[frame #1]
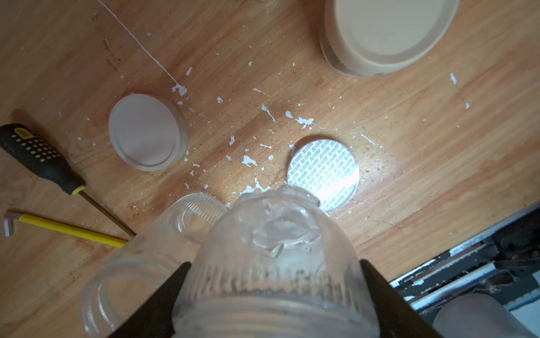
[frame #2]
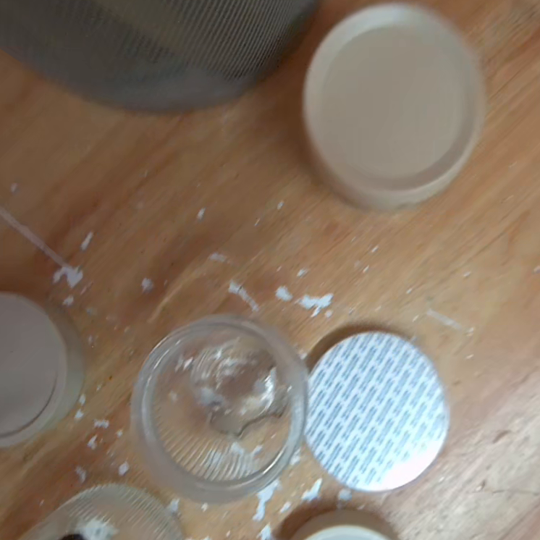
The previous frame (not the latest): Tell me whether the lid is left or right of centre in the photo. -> left
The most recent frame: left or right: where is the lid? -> right
